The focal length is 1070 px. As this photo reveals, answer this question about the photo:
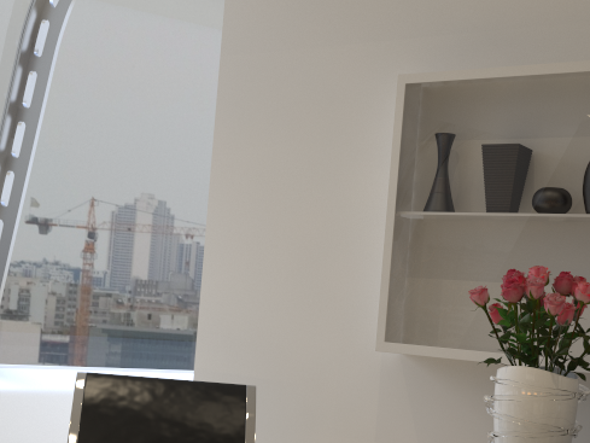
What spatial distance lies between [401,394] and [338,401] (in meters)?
0.25

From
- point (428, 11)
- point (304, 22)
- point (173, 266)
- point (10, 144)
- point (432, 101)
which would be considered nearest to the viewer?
point (432, 101)

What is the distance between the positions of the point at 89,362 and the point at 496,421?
182 inches

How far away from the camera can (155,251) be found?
719cm

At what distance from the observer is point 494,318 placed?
2955mm

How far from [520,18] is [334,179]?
84 cm

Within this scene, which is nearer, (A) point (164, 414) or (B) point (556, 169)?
(B) point (556, 169)

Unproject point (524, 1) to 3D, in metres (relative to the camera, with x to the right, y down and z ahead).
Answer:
(0.74, -0.71, 3.60)

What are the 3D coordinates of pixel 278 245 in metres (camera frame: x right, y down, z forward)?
(-0.06, 0.09, 4.03)

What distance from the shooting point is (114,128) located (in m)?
6.72

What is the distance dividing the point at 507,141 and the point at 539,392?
90 centimetres

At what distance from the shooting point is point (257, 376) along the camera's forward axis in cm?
401

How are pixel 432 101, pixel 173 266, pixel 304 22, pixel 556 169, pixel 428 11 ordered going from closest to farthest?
pixel 556 169 < pixel 432 101 < pixel 428 11 < pixel 304 22 < pixel 173 266

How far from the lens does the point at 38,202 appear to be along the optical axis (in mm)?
6509

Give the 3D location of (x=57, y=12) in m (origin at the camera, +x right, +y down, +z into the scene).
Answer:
(-1.33, -1.16, 6.00)

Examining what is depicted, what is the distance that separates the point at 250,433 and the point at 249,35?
1.57m

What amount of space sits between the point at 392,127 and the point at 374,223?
34 centimetres

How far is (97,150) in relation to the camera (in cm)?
668

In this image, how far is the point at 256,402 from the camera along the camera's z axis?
399 centimetres

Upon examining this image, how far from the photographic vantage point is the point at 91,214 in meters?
6.78

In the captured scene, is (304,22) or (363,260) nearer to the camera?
(363,260)

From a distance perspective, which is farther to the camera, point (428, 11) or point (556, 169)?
point (428, 11)

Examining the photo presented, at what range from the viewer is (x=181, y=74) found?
694cm
